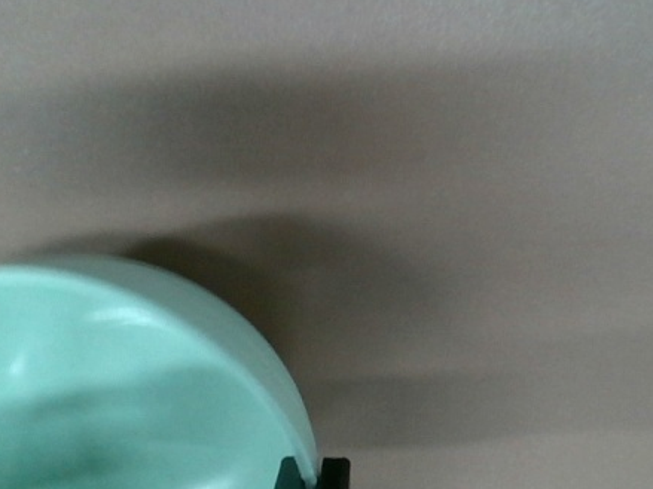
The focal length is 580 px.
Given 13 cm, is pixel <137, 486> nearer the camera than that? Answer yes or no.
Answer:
No.
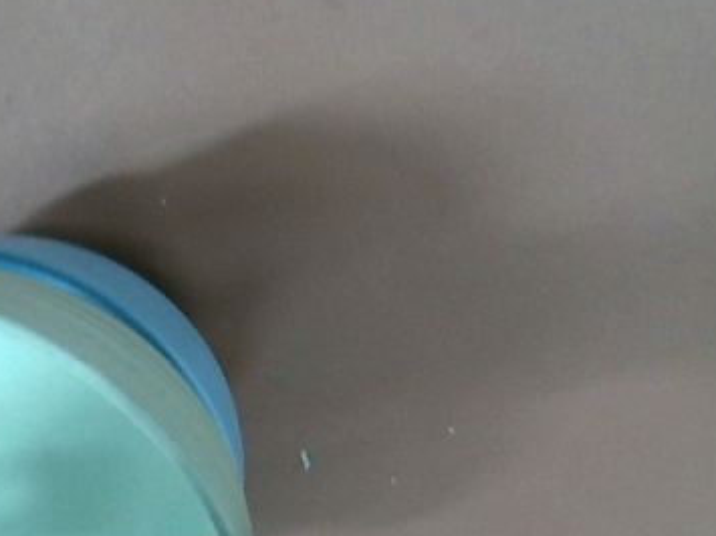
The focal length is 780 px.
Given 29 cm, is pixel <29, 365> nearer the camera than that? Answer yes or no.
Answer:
Yes.
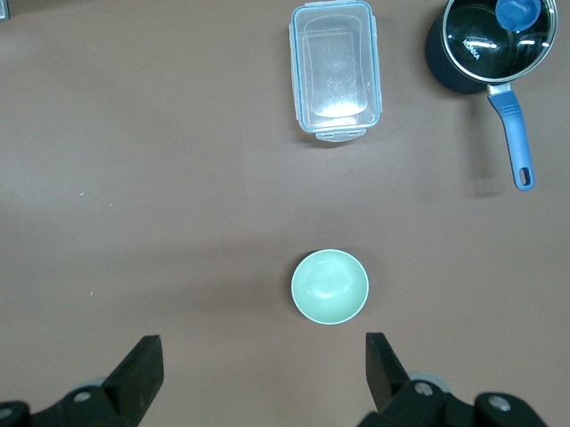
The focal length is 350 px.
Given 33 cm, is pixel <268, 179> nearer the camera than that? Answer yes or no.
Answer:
No.
